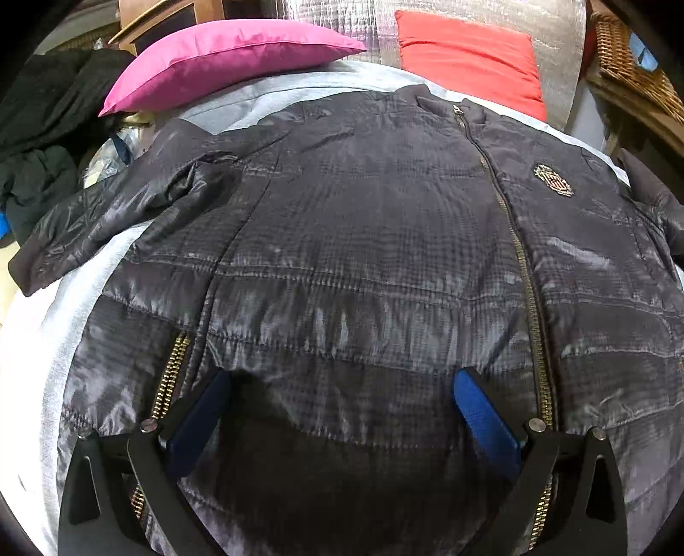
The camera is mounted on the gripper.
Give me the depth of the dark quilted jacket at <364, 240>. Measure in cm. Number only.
12.7
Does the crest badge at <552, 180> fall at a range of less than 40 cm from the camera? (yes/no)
Yes.
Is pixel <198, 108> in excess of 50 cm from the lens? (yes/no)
No.
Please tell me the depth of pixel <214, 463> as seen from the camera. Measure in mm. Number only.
76
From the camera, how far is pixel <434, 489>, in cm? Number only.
6.9
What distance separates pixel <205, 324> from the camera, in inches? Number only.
4.2
